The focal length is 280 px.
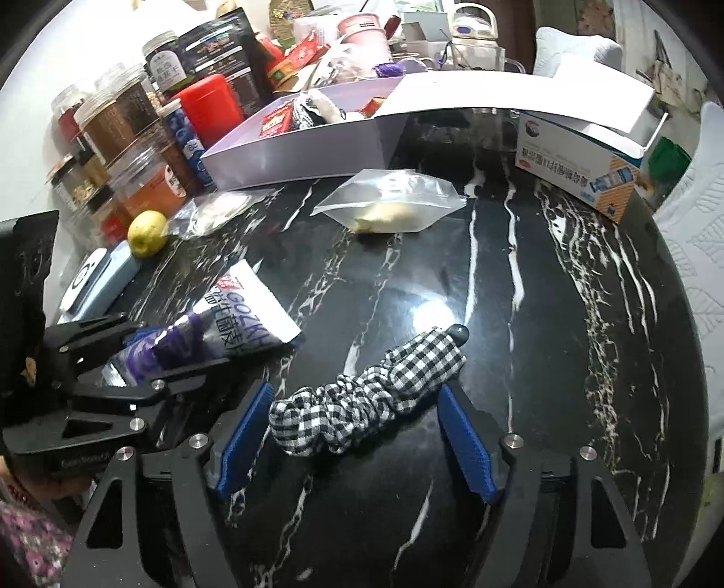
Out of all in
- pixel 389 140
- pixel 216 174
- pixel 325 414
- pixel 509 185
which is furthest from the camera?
pixel 216 174

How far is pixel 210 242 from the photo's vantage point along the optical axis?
0.247 metres

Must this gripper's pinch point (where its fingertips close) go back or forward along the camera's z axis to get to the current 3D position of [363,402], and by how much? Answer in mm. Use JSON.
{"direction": "back", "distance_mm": 19}

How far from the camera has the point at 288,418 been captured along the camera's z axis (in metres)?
0.106

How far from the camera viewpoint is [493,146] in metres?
0.243

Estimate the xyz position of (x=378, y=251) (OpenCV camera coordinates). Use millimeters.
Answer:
(15, -39, 187)

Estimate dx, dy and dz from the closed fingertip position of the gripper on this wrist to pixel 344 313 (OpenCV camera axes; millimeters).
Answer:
(-8, -34, 36)

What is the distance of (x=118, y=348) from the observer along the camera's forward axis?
12.9 centimetres

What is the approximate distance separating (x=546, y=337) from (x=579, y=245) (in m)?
0.089

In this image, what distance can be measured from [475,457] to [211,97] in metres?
0.464

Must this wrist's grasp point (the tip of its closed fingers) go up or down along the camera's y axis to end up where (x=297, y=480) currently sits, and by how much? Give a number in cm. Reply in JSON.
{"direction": "down", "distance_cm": 4.8}

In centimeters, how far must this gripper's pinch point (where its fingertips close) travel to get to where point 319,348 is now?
3.6

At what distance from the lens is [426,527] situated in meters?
0.092

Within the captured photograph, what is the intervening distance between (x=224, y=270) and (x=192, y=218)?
0.105 meters

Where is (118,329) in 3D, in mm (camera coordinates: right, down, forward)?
(-154, 13, 132)

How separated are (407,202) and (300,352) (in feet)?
0.348

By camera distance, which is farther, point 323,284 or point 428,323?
point 323,284

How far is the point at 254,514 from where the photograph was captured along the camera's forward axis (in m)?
0.108

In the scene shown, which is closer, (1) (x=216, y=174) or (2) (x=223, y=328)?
(2) (x=223, y=328)

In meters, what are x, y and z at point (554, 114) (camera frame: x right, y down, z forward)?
(0.150, -0.148, 0.132)

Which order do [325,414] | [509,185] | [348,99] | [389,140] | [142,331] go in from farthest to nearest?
1. [348,99]
2. [389,140]
3. [509,185]
4. [142,331]
5. [325,414]

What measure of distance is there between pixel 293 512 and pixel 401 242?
176 millimetres

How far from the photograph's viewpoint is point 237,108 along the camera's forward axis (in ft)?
1.041

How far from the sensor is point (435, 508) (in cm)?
9.7

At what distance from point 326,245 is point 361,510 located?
0.560 feet

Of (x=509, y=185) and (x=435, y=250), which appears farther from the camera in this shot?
(x=509, y=185)

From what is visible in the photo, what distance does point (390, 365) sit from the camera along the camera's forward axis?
0.120m
